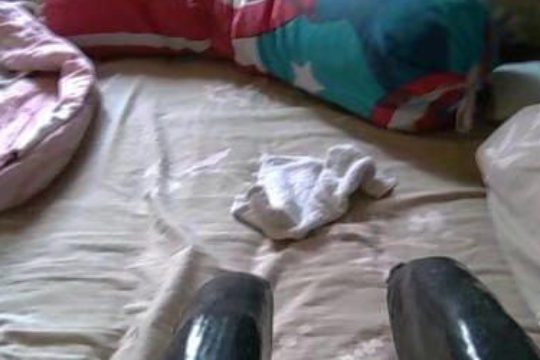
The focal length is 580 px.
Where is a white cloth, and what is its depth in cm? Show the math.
Pixel: (300, 195)
Endpoints: (240, 219), (367, 154)
Size in the image = sqrt((367 - 240)^2 + (219 - 154)^2) = 143 px
Real size: about 18.0 cm
Depth = focal length * real size / size in the image = 580 * 18.0 / 143 = 73.0 cm
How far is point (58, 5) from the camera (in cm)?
103.1
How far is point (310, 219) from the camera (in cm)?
67.4
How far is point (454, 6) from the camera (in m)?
0.717
